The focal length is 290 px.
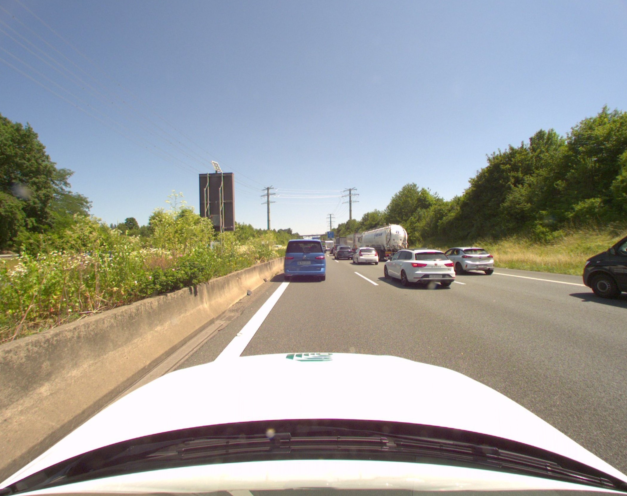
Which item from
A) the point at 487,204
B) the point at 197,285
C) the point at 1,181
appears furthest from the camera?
the point at 1,181

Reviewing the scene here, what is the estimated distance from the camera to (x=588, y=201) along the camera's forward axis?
22457 mm

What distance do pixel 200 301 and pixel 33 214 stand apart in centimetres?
5396

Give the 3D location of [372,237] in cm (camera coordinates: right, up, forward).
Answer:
(708, 122, 3517)

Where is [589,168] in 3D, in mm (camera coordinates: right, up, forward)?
(22857, 6485, 24434)

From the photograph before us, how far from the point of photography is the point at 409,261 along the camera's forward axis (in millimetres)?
10919

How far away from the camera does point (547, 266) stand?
16961 mm

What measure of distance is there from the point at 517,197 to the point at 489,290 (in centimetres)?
2601

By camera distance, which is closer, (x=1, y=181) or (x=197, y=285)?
(x=197, y=285)

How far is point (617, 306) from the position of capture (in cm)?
707

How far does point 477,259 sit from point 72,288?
16.1 meters

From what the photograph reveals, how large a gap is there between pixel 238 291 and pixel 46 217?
53.0 meters

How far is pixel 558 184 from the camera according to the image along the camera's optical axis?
2735cm

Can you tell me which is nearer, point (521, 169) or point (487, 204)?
point (521, 169)

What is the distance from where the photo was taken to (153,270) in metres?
4.82

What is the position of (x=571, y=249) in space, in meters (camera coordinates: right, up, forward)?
(17.76, -0.09, 20.37)

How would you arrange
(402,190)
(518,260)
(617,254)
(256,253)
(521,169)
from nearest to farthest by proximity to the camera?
(617,254) → (256,253) → (518,260) → (521,169) → (402,190)

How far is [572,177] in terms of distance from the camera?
2530 centimetres

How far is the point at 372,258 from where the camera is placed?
2421cm

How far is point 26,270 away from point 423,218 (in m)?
61.0

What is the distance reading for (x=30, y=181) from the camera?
4122 centimetres

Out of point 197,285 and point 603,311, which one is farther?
point 603,311

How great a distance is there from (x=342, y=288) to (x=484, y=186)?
32.4m
